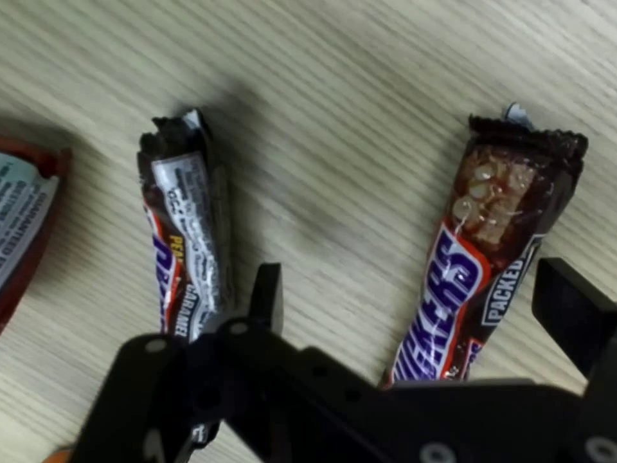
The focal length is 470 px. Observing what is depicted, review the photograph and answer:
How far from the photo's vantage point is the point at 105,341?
8.39 inches

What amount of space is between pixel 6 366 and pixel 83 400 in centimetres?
4.0

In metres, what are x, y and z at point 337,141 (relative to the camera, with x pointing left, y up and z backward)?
(-0.010, 0.032, -0.165)

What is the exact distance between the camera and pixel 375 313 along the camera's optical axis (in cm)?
18.7

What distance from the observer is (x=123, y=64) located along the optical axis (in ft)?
0.551

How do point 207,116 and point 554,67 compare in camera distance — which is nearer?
point 554,67

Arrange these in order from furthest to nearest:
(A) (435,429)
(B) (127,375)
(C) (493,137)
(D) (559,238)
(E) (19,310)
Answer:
1. (E) (19,310)
2. (D) (559,238)
3. (C) (493,137)
4. (B) (127,375)
5. (A) (435,429)

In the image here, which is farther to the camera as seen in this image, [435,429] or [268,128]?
[268,128]

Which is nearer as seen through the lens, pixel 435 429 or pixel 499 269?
pixel 435 429

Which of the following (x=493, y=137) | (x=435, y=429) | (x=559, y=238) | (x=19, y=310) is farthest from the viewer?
(x=19, y=310)

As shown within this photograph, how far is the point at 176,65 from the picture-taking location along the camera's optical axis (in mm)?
165

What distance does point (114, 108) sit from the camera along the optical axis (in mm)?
174

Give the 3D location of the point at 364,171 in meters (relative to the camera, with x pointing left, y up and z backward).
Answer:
(-0.020, 0.022, -0.167)

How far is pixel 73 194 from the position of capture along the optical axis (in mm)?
190

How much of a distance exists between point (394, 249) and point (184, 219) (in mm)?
77

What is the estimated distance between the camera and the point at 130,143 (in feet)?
0.584

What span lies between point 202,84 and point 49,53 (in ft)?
0.188

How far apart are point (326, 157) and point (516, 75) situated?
0.221ft

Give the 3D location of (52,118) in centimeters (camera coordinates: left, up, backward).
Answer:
(9.7, 4.3, -18.0)

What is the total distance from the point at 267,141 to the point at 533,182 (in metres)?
0.089

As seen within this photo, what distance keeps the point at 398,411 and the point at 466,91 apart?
11.3 cm

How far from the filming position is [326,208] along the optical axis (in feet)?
0.573

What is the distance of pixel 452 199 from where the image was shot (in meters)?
0.149
